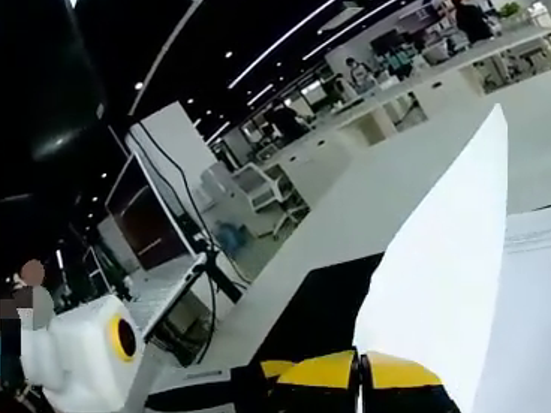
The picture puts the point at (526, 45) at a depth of 2.5m.
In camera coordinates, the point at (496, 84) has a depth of 3.3m.
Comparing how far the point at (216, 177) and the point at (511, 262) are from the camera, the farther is the point at (216, 177).
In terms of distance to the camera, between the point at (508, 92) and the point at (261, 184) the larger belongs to the point at (261, 184).
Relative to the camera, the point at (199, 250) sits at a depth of 0.6m.
